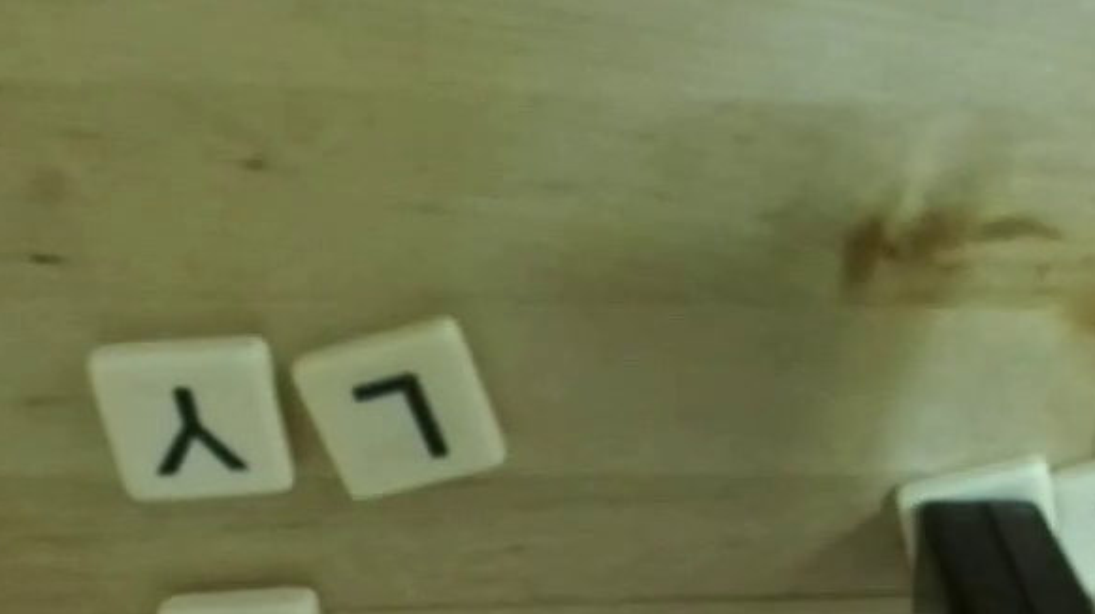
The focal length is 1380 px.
0.3 inches wide hole, the tile at (391, 388) pass or not
Yes or no?
No
How far away does the tile at (391, 388) sit from the point where this was shot? Round it.
~6 inches
